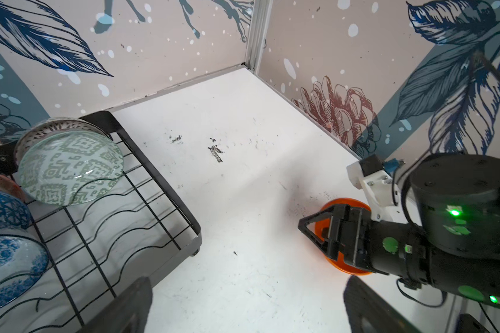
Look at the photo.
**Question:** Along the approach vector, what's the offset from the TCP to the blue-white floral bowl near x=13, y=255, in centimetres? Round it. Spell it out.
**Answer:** twelve centimetres

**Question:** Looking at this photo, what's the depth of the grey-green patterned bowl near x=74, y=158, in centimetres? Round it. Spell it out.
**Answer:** thirty-two centimetres

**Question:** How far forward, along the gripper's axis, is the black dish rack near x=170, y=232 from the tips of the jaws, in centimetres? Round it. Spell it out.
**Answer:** nineteen centimetres

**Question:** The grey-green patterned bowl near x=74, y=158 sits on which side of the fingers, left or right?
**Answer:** left

